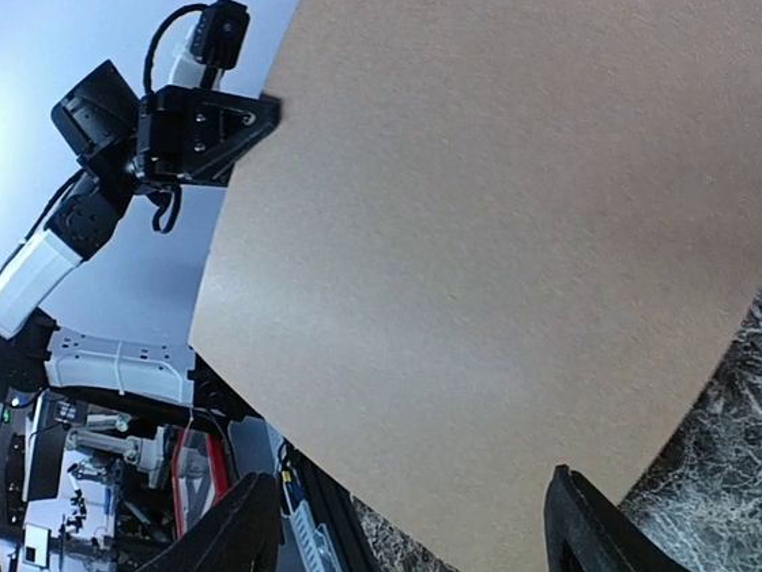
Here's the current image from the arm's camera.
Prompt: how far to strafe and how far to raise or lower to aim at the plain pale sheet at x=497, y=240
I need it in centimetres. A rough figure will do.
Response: right 4 cm; up 1 cm

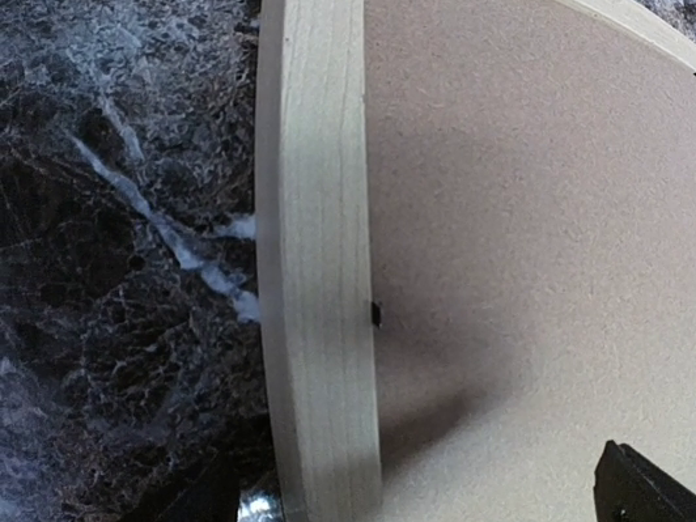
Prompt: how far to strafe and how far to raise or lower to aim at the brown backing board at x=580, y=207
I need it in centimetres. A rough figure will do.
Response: right 6 cm; up 4 cm

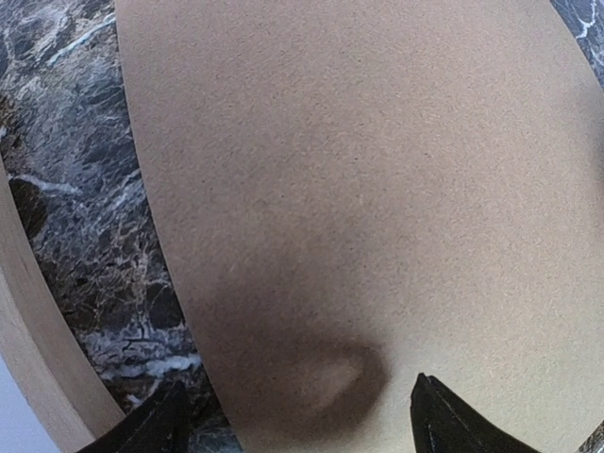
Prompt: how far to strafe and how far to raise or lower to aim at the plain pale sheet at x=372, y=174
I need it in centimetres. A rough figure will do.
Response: right 3 cm; up 6 cm

